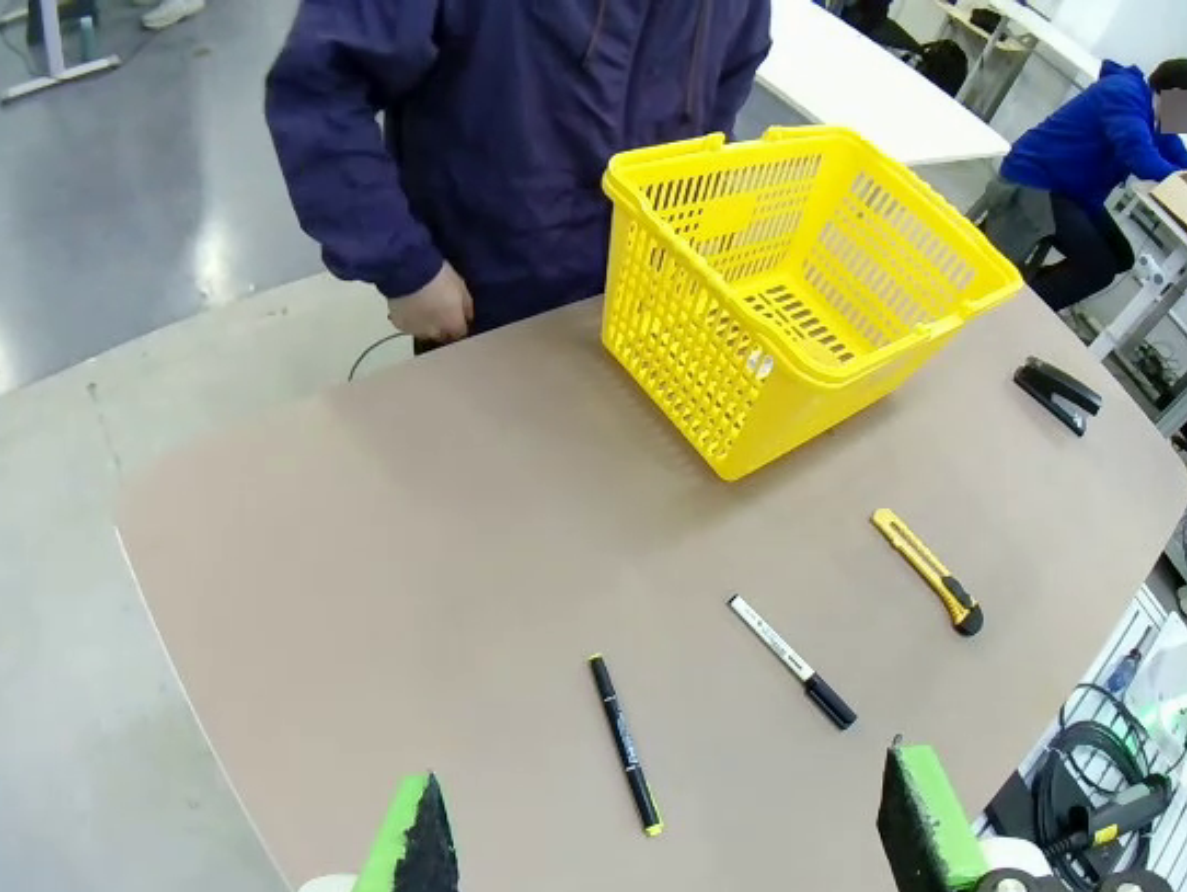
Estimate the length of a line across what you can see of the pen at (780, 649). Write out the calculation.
Physical span ≈ 13.7 cm
Opposite edges: (732, 597), (849, 724)
Apparent span = √((849 - 732)² + (724 - 597)²) = 173 px
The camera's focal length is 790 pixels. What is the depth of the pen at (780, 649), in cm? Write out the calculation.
Depth = focal length × physical span / apparent span = 790 × 13.7 / 173 = 62.6 cm
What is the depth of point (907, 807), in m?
0.116
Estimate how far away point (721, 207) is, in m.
0.693
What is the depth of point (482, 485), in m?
0.618
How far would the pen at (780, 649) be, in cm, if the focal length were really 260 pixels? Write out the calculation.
Depth = focal length × physical span / apparent span = 260 × 13.7 / 173 = 20.6 cm
